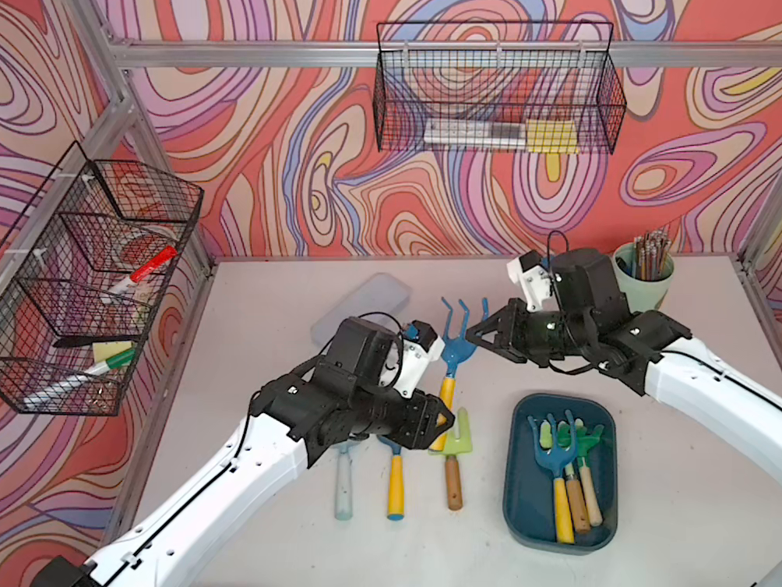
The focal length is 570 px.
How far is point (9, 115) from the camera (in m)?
0.723
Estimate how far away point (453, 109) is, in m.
1.036
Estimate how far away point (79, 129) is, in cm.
86.3
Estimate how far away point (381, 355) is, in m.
0.620
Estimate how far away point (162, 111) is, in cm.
99.9
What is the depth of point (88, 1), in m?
0.838
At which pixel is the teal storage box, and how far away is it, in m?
(529, 512), 0.870 m
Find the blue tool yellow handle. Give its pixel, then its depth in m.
(556, 458), 0.926 m
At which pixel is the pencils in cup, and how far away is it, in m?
(651, 249), 0.995 m
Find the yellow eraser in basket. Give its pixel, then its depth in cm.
(561, 131), 92.7 cm
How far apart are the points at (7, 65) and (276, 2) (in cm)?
37.0
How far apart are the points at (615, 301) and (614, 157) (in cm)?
58.2
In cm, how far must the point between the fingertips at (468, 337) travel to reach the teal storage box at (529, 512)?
29.7
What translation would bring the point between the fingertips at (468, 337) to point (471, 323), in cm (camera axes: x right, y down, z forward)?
0.4, -2.0, 0.5
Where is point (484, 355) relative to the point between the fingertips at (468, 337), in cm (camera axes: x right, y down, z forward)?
2.0, 2.2, -2.8
